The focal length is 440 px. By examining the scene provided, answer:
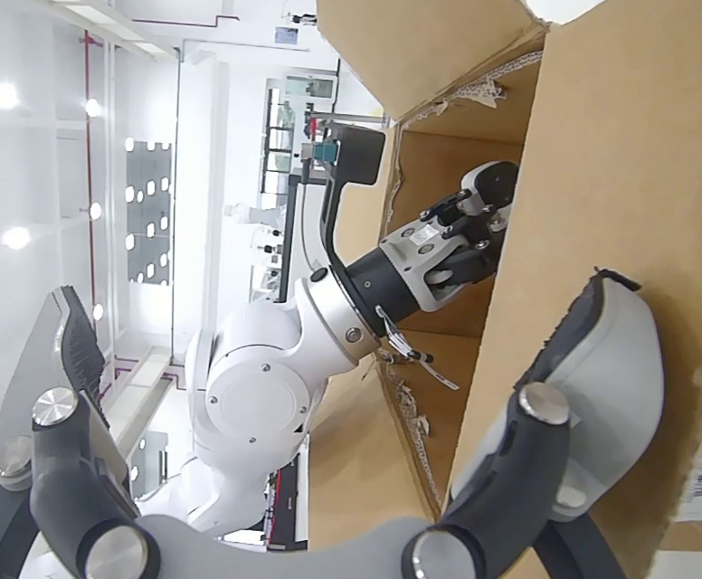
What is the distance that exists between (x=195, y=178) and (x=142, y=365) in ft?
9.281

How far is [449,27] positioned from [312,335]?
205mm

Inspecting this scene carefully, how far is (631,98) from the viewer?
13.2 centimetres

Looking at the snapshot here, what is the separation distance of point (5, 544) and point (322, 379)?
9.88 inches

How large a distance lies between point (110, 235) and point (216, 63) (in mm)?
2734

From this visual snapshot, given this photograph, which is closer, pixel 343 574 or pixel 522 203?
pixel 343 574

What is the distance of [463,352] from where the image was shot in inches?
18.33

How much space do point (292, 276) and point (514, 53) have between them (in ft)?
2.730

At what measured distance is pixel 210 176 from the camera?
5.626 meters

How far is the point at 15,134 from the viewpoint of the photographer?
12.880 ft

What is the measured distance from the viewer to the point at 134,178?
224.83 inches

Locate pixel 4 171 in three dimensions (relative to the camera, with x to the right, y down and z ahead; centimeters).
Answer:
(-346.3, -110.6, 387.2)

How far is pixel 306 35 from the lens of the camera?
16.251 ft

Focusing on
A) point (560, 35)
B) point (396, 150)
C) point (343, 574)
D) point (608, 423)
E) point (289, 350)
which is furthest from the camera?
point (396, 150)

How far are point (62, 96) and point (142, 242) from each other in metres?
2.281

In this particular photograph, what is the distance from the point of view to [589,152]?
5.84 inches

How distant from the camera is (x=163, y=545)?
61 mm

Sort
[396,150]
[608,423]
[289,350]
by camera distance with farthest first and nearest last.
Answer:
[396,150], [289,350], [608,423]

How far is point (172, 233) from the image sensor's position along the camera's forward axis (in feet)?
19.660

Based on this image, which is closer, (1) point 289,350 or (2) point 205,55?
(1) point 289,350

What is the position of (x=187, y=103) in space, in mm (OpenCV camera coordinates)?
(-2106, -2305, 5286)

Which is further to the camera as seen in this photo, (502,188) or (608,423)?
(502,188)

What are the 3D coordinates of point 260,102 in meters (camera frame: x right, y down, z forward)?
(-1.127, -2.258, 5.281)
